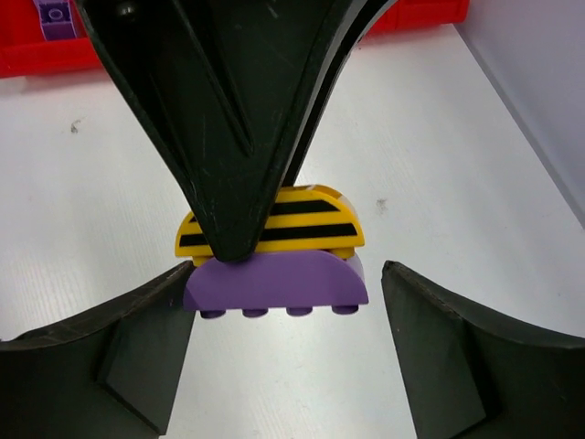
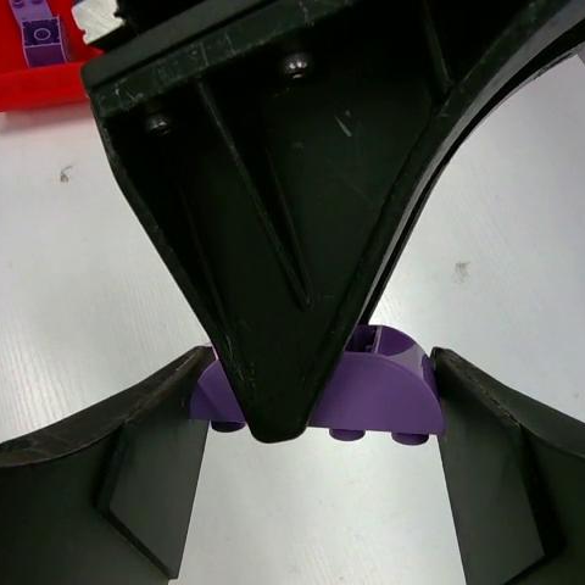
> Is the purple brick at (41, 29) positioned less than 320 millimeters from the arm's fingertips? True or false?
false
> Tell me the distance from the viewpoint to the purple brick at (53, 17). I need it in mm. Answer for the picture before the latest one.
390 millimeters
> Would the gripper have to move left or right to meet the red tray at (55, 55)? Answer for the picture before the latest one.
left
